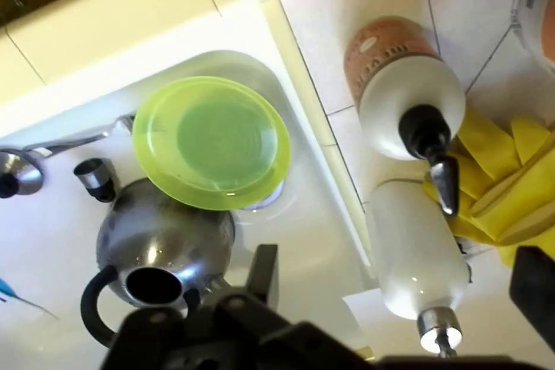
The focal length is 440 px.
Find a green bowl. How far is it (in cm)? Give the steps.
Location: (213, 142)
Endpoints: (133, 143), (289, 143)
Size in the image = 289 - 133 = 156 px
Actual size ≈ 18.3 cm
Depth = focal length × actual size / size in the image = 440 × 18.3 / 156 = 51.6 cm
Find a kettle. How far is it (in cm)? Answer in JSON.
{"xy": [166, 237], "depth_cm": 58.5}
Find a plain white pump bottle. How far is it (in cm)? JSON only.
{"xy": [421, 249], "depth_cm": 36.5}
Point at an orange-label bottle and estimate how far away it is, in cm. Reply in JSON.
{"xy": [385, 59], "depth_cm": 27.6}
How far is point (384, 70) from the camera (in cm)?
26.9
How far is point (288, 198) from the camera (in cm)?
65.9
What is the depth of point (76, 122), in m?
0.563
